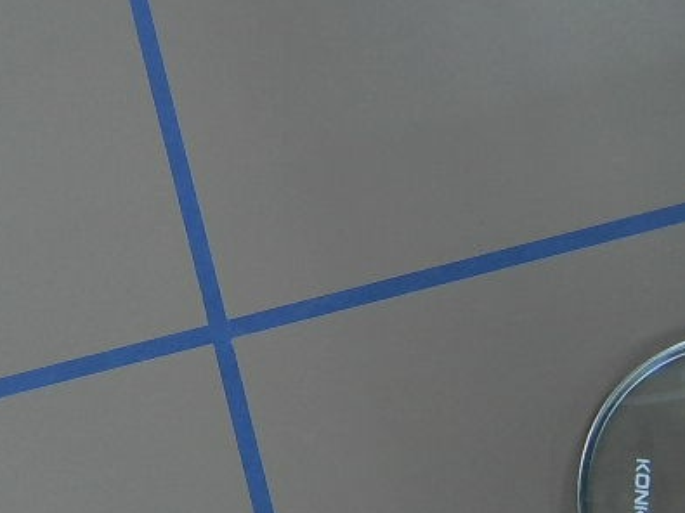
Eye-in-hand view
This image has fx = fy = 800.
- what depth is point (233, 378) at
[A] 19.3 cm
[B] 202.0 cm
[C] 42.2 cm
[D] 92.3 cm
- C
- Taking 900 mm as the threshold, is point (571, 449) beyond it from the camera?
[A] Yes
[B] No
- B
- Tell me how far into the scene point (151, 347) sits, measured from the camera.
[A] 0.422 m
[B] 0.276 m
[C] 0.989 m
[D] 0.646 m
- A
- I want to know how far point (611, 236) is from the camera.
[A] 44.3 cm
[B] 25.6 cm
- A
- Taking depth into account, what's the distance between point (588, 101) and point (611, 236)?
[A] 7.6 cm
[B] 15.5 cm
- A
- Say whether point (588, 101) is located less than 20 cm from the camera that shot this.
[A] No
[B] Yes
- A
